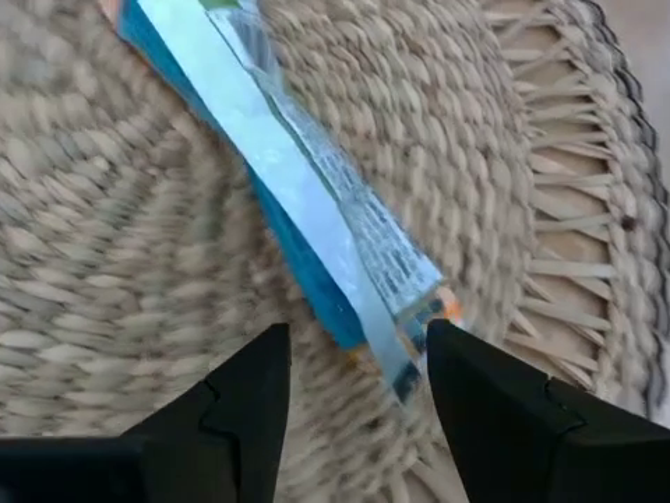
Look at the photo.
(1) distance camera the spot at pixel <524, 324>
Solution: Estimated at 6.1in.
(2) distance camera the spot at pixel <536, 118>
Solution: Estimated at 7.0in.
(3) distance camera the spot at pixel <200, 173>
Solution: Estimated at 5.1in.
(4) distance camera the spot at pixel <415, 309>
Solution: Estimated at 4.6in.
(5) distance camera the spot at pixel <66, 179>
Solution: Estimated at 4.6in.
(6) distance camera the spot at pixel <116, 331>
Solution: Estimated at 4.4in.
